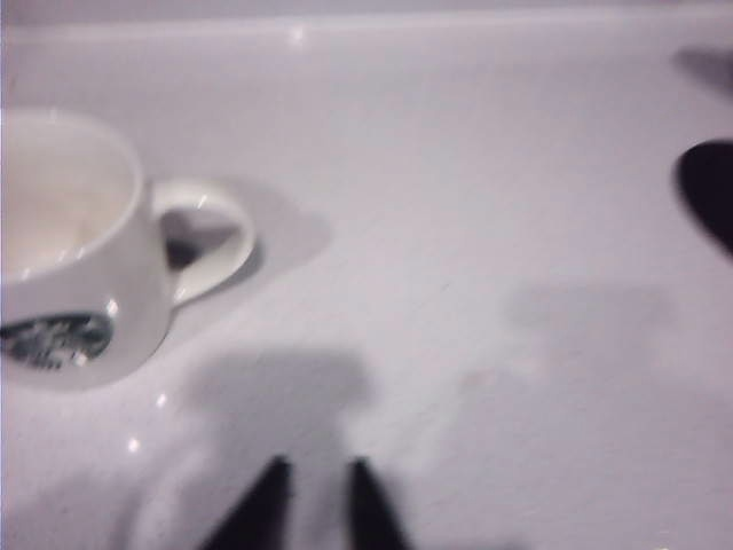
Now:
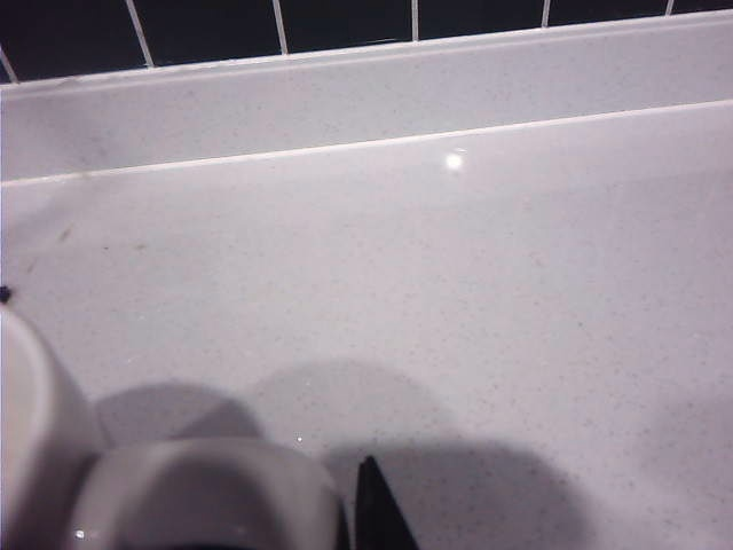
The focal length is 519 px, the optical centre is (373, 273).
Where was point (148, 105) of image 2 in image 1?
out of view
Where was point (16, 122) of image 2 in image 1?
out of view
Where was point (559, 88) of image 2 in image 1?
out of view
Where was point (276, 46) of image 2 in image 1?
out of view
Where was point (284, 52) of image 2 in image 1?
out of view
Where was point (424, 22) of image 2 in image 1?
out of view
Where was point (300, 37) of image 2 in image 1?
out of view
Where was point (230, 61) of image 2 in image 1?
out of view
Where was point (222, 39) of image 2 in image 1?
out of view
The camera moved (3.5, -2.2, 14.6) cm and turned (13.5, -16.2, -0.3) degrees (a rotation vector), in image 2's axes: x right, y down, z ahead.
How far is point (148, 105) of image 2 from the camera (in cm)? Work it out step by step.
Match in image 1: out of view, so can't triangulate
Depth by eye ≈ 30.3 cm
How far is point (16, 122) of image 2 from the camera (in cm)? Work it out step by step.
Match in image 1: out of view, so can't triangulate
Depth by eye ≈ 30.1 cm
